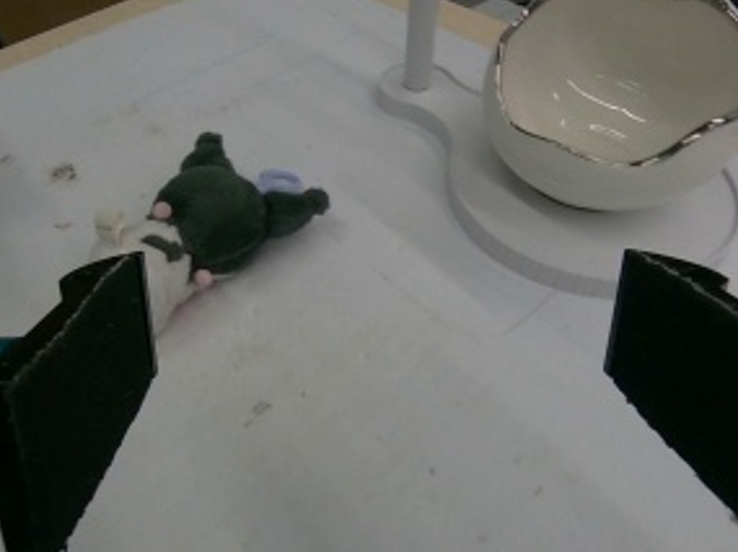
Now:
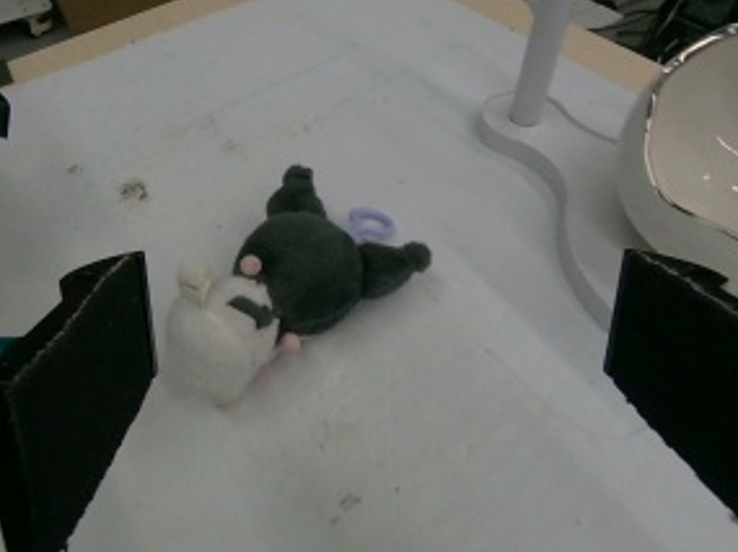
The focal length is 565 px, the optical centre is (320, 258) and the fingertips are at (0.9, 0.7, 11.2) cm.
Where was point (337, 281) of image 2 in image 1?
[241, 220]
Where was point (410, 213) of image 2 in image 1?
[316, 172]
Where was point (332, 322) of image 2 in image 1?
[242, 260]
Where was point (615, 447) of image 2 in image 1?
[491, 343]
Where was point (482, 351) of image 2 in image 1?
[380, 278]
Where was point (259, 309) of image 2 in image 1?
[169, 244]
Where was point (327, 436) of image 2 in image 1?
[241, 358]
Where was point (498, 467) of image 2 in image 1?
[392, 368]
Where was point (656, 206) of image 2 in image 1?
[515, 137]
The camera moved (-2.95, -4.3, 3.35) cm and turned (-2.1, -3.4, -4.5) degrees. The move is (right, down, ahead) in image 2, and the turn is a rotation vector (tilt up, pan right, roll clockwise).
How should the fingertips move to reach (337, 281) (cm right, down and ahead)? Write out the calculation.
In image 1: (241, 220)
Lens distortion: small
With the camera's turn undone = (241, 220) rotated by (2.1, 3.4, 4.5) degrees = (279, 195)
Shift in y = 195 - 281 = -86 px
Pixels from centre = 195 - 258 = -63 px
Depth = (focal length · move down - pixels from centre · move ahead) / shift = (565 · (-4.3) - (-63) · 3.35) / (-86) = (-2429.5 - (-211.05)) / (-86) = -2218.45 / (-86) = 25.8 cm
Right of the camera = (x - centre x) · depth / focal length = (337 - 320) · 25.8 / 565 = 0.8 cm
Down from the camera = (y - centre y) · depth / focal length = (281 - 258) · 25.8 / 565 = 1.1 cm
From the fingertips = (right, down, depth) - fingertips = (0.8, 1.1, 25.8) - (0.9, 0.7, 11.2) = (-0.1, 0.4, 14.6) cm
If I closed now, would that point be between the fingertips? no
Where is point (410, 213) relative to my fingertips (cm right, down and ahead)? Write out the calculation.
In image 1: (316, 172)
Lens distortion: small
With the camera's turn undone = (316, 172) rotated by (2.1, 3.4, 4.5) degrees = (357, 152)
Shift in y = 152 - 213 = -61 px
Pixels from centre = 152 - 258 = -106 px
Depth = (focal length · move down - pixels from centre · move ahead) / shift = (565 · (-4.3) - (-106) · 3.35) / (-61) = (-2429.5 - (-355.1)) / (-61) = -2074.4 / (-61) = 34.0 cm
Right of the camera = (x - centre x) · depth / focal length = (410 - 320) · 34.0 / 565 = 5.4 cm
Down from the camera = (y - centre y) · depth / focal length = (213 - 258) · 34.0 / 565 = -2.7 cm
From the fingertips = (right, down, depth) - fingertips = (5.4, -2.7, 34.0) - (0.9, 0.7, 11.2) = (4.5, -3.4, 22.8) cm
If I closed now, would that point be between the fingertips? no
